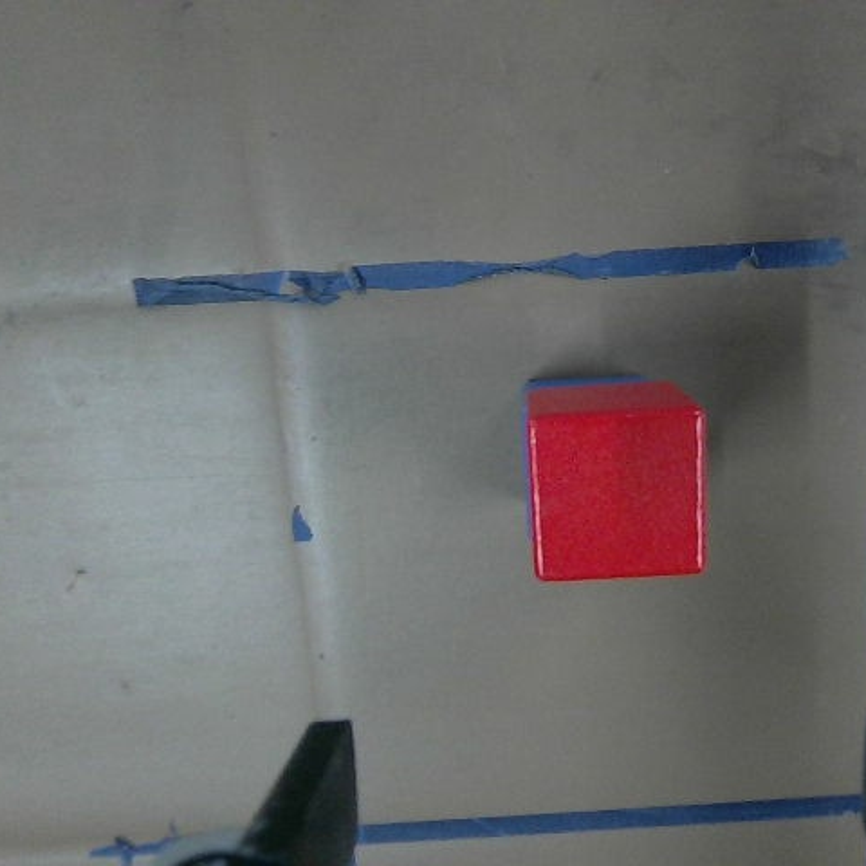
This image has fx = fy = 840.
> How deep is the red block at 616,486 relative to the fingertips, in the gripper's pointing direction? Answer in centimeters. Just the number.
9.8
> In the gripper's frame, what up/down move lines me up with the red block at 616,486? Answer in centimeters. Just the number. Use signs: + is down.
-3.1
